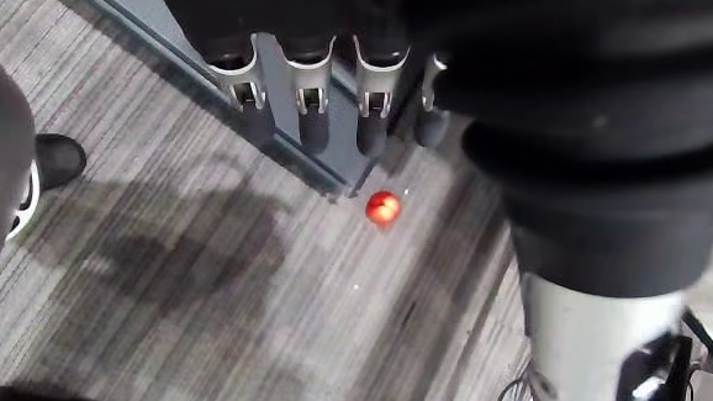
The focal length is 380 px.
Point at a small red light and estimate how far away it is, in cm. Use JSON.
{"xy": [383, 210], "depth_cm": 68.3}
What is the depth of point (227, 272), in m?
0.610
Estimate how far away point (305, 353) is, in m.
0.680
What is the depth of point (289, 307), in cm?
66.0
